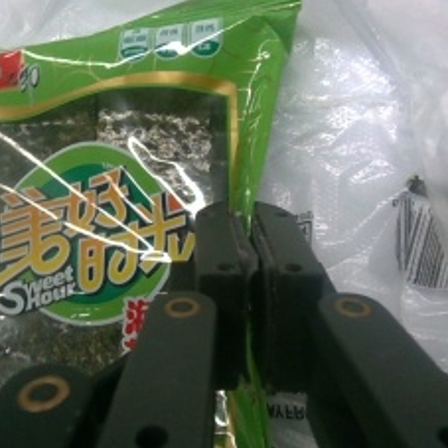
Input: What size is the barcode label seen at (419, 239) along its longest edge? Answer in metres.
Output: 0.027 m
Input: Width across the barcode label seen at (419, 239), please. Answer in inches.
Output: 0.4 in
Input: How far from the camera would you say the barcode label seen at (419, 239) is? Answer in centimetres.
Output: 10.8 cm
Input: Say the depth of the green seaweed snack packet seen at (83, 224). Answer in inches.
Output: 4.2 in
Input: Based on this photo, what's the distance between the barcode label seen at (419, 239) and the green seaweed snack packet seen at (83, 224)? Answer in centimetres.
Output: 8.5 cm
